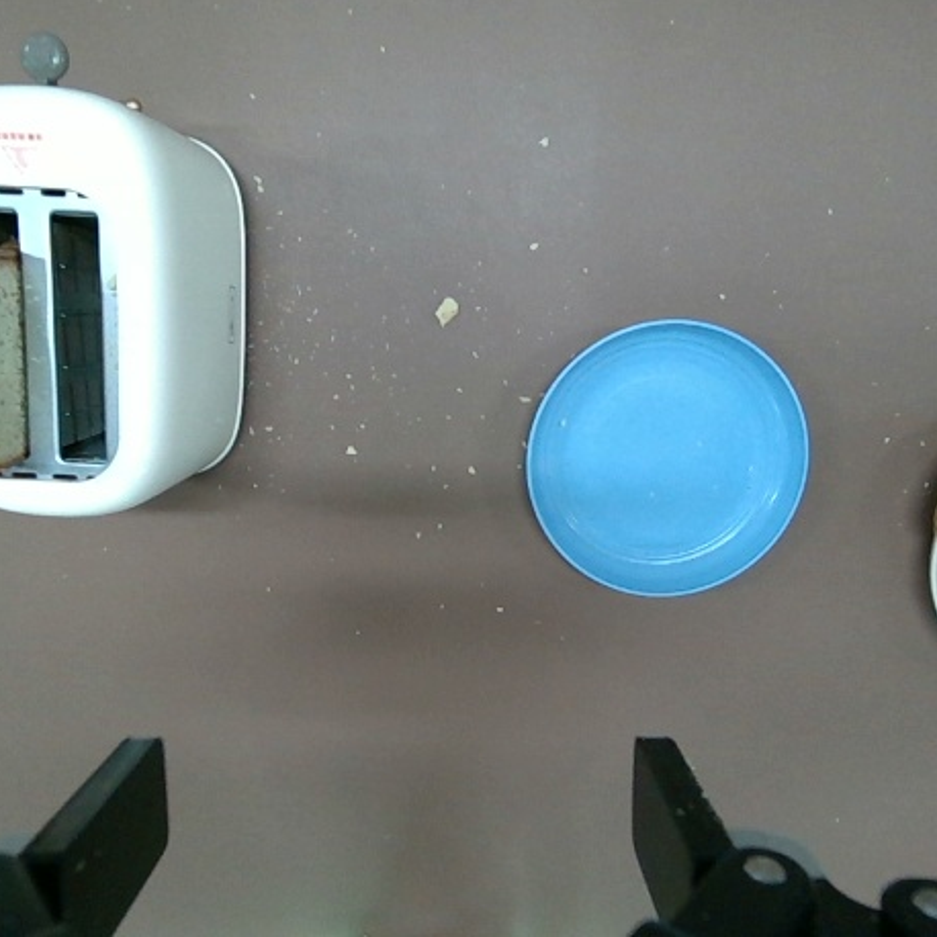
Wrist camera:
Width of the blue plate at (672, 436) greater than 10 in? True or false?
False
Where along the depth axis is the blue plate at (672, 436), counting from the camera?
22.5 in
